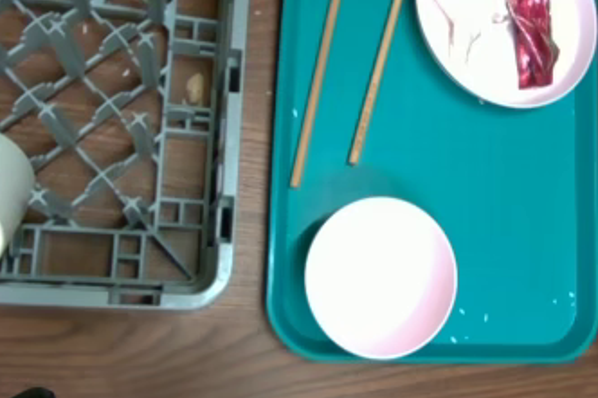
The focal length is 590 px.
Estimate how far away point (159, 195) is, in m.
0.431
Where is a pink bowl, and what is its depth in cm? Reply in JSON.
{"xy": [382, 258], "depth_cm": 46.4}
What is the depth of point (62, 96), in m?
0.433
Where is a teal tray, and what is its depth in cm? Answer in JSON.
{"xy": [494, 166], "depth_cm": 52.8}
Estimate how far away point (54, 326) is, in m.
0.419
